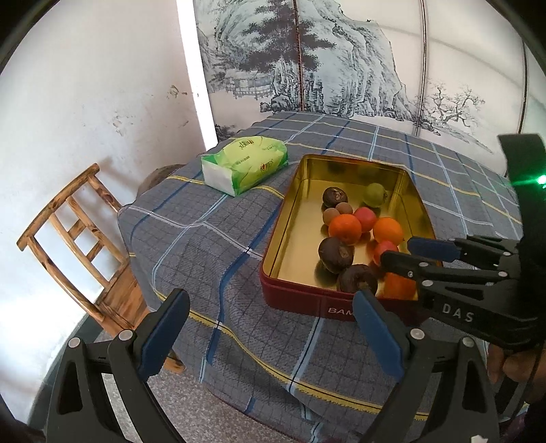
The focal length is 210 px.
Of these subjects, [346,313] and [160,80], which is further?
[160,80]

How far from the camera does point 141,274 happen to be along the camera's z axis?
32.7cm

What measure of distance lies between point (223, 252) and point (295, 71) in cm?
82.2

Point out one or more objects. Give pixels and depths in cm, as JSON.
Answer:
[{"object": "wooden chair", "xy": [123, 294], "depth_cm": 56.0}, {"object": "gold-lined red tin", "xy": [300, 300], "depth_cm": 16.7}, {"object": "painted screen", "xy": [341, 58], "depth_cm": 55.9}, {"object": "green tissue pack", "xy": [244, 164], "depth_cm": 31.1}]

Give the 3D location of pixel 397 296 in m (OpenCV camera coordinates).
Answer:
(0.121, 0.063, 0.167)

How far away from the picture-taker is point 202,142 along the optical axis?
1.084 meters

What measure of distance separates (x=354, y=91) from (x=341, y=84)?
0.055m

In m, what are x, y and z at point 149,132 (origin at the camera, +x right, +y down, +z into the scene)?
(-0.560, -0.454, 0.768)

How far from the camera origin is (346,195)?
0.314 m

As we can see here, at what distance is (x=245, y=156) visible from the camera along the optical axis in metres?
0.318

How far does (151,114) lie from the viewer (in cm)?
73.5

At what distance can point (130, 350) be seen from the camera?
0.057 meters

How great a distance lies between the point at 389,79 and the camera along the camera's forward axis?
0.542m

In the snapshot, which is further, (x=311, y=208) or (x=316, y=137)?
(x=316, y=137)

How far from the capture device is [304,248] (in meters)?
0.244

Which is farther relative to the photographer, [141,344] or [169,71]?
[169,71]

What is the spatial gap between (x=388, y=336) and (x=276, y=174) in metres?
0.320

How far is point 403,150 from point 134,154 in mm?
1012
